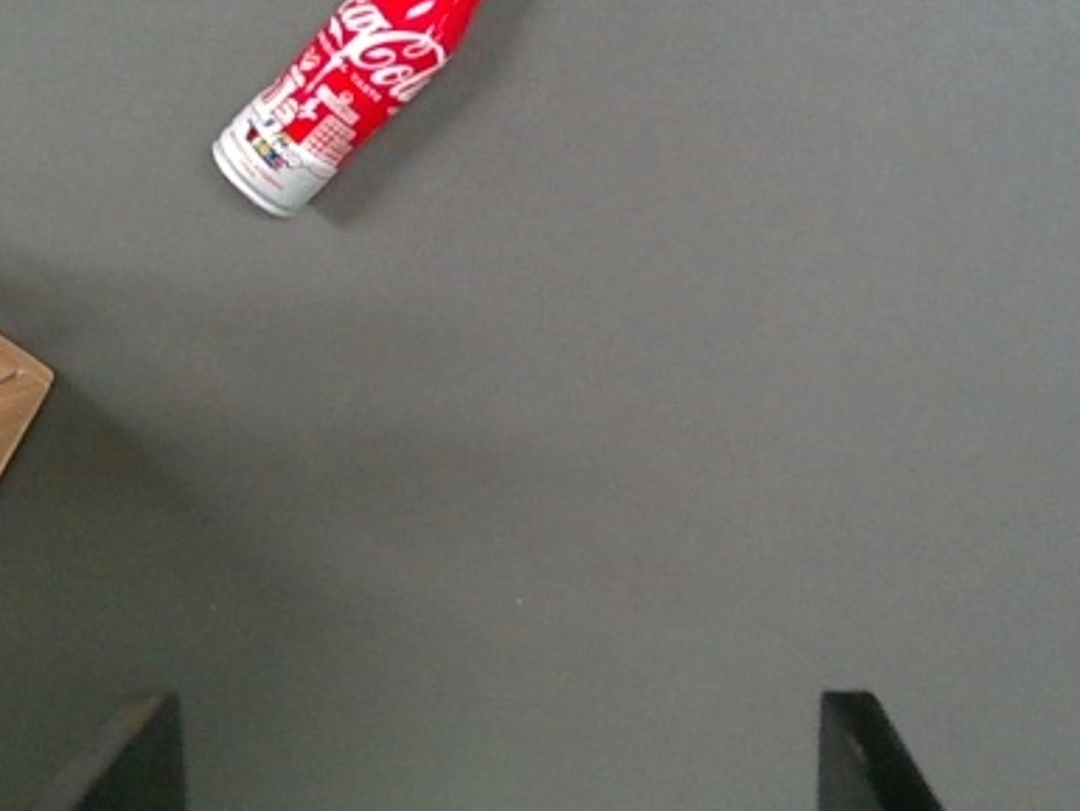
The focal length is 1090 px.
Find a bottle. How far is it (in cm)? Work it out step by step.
Location: (396, 29)
Edge pixels: (342, 5), (423, 86)
Size in the image = sqrt((423 - 342)**2 + (86 - 5)**2) = 115 px
Physical size ~ 5.1 cm
Depth = focal length * physical size / size in the image = 1090 * 5.1 / 115 = 48.3 cm
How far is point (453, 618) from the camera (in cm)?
61.2
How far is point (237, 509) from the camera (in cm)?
60.5
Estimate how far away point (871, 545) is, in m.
0.584
